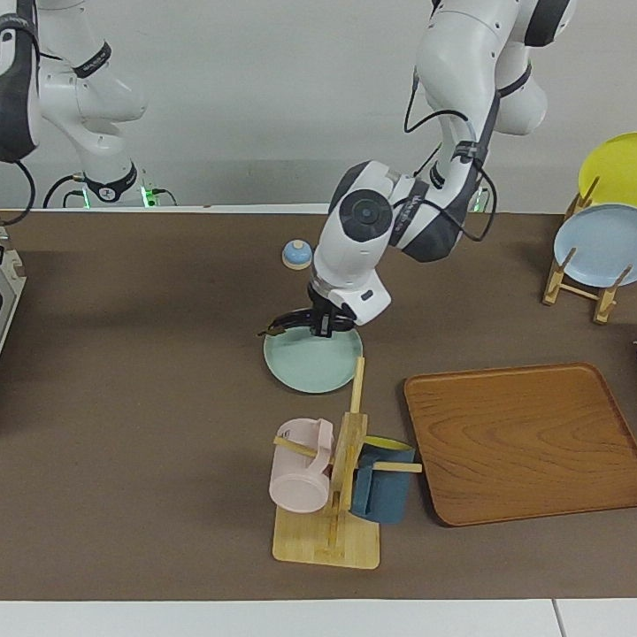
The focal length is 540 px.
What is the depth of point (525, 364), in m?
1.015
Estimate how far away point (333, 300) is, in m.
0.807
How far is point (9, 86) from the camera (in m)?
0.598
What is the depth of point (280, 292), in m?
1.114
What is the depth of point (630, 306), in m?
1.104
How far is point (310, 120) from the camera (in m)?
1.766
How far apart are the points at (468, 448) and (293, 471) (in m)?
0.381
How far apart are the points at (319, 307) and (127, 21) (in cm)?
111.9
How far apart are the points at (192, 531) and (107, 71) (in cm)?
85.8
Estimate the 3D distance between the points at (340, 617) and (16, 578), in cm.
47.3
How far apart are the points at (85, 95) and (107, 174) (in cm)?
19.7
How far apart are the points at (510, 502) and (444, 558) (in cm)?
14.2
